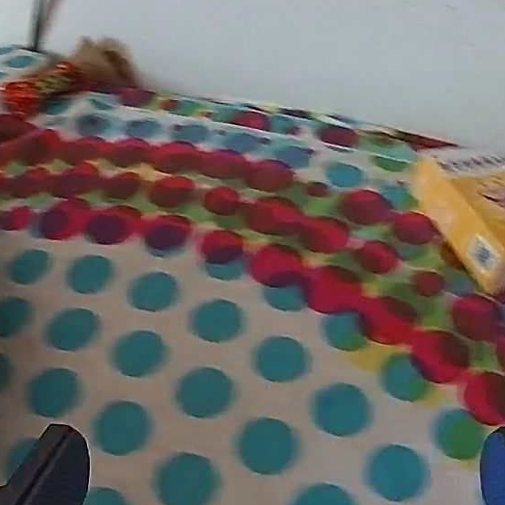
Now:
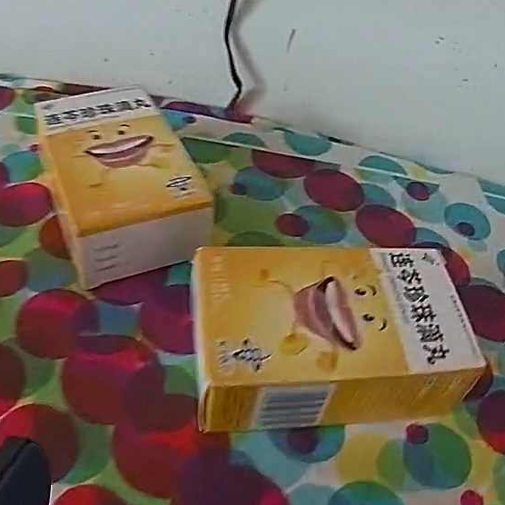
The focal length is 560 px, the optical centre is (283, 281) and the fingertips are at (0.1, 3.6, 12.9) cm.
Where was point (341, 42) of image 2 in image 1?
out of view
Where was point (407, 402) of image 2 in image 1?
out of view
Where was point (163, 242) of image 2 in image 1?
out of view
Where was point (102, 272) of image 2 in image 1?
[501, 284]
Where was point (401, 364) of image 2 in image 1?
out of view
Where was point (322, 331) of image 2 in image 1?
out of view
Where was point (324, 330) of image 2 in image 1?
out of view
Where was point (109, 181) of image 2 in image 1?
out of view
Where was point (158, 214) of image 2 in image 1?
out of view
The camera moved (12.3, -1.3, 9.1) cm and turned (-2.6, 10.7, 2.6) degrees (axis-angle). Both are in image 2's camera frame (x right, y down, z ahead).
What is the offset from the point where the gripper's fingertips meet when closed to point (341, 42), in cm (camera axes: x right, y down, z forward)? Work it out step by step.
In image 1: out of view, so can't triangulate
Depth by eye ≈ 24.8 cm
Right of the camera ≈ 2.7 cm
Down from the camera ≈ -11.4 cm
Offset = (right, down, depth) - fingertips = (2.7, -11.4, 24.8) - (0.1, 3.6, 12.9) = (2.6, -15.0, 11.9) cm
Is that point where the fingertips would close? no
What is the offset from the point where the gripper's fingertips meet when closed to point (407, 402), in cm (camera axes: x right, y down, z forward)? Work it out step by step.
In image 1: out of view, so can't triangulate
Depth by eye ≈ 17.0 cm
Right of the camera ≈ 3.9 cm
Down from the camera ≈ 3.8 cm
Offset = (right, down, depth) - fingertips = (3.9, 3.8, 17.0) - (0.1, 3.6, 12.9) = (3.8, 0.2, 4.1) cm
Is that point where the fingertips would close? no
